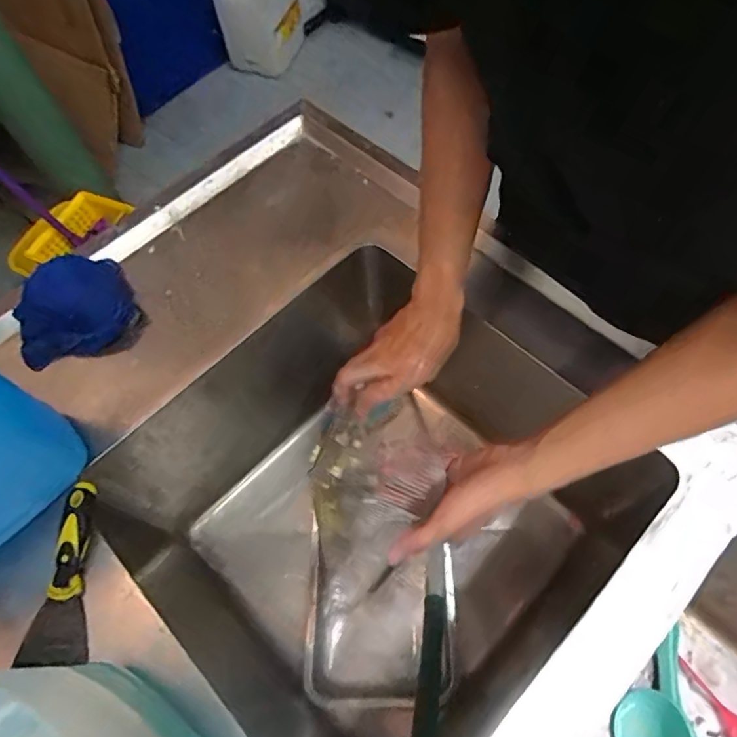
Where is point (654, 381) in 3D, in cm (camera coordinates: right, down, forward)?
(21.9, 1.0, 38.2)

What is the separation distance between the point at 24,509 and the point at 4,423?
8.8 centimetres

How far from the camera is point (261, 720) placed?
63.5cm

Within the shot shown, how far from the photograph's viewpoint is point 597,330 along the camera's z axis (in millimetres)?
645

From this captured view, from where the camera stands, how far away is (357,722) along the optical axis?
2.105 ft

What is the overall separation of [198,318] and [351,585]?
1.437 feet

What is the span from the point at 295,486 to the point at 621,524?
473mm

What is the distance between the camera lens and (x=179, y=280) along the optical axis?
665mm

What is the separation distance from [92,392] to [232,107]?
191.2 cm

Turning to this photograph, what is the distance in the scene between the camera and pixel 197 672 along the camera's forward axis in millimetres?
467

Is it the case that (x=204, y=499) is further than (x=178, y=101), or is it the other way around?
(x=178, y=101)

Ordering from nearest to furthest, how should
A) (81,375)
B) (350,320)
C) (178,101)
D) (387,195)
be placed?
1. (81,375)
2. (387,195)
3. (350,320)
4. (178,101)

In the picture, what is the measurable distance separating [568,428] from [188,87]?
2.280 m

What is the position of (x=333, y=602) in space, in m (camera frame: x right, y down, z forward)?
(-0.051, 0.340, 0.728)

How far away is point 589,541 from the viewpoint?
0.680 m

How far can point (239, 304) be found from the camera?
0.640 m

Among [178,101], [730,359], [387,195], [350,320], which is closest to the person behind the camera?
[730,359]

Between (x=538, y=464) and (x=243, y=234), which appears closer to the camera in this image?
(x=538, y=464)

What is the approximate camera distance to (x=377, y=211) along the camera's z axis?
0.668m

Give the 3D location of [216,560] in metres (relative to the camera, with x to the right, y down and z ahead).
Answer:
(-0.230, 0.293, 0.770)

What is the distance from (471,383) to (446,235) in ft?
1.221

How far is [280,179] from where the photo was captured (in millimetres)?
737

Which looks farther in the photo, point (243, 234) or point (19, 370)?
point (243, 234)
